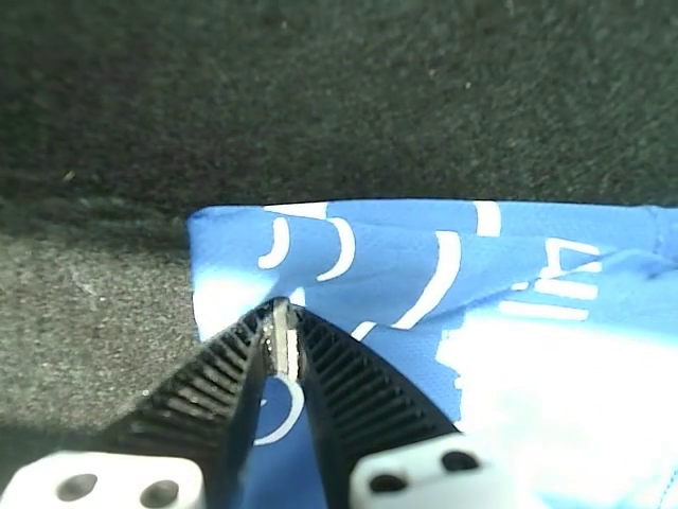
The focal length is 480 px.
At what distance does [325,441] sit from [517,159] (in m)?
0.071

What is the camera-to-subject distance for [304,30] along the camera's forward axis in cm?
9.3

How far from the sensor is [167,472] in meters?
0.072

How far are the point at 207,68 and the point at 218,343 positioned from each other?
2.29 inches

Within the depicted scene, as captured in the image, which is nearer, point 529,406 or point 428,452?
point 428,452

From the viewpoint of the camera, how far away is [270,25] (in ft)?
0.305

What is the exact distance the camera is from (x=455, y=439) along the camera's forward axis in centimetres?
8.1

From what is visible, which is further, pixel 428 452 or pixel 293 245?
pixel 293 245

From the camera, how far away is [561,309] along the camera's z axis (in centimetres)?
12.3

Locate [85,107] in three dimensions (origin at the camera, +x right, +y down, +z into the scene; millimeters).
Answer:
(-50, -29, 100)

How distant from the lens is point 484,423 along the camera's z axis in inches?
5.34

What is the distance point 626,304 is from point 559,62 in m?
0.065

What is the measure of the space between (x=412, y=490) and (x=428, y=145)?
0.067 m

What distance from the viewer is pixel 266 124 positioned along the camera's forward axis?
0.333ft

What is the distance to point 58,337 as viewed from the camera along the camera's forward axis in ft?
0.413

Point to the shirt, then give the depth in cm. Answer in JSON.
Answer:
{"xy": [477, 318], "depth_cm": 12.4}

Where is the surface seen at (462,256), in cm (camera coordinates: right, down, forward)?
(3.2, 0.2, 11.5)
